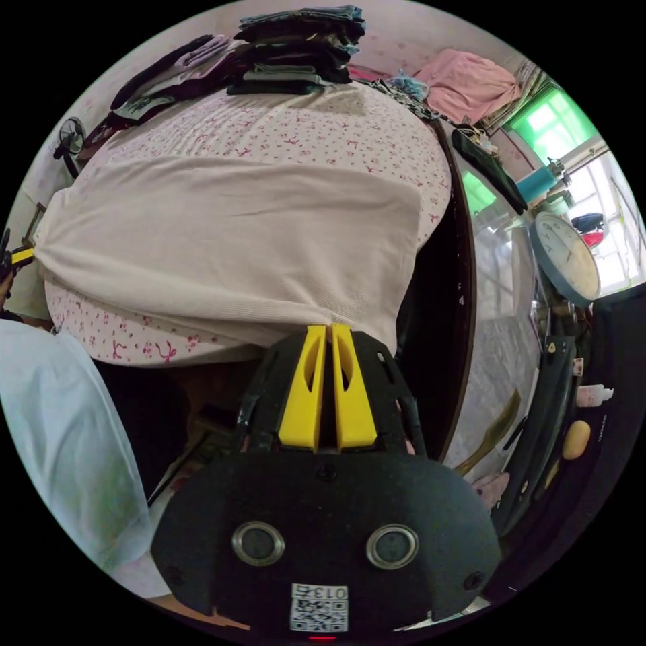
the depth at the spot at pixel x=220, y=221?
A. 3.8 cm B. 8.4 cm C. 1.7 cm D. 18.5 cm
D. 18.5 cm
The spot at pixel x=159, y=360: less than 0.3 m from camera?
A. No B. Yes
B. Yes
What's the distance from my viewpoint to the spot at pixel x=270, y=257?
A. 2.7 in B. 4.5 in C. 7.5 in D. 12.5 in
C. 7.5 in
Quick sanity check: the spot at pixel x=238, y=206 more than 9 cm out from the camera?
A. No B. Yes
B. Yes
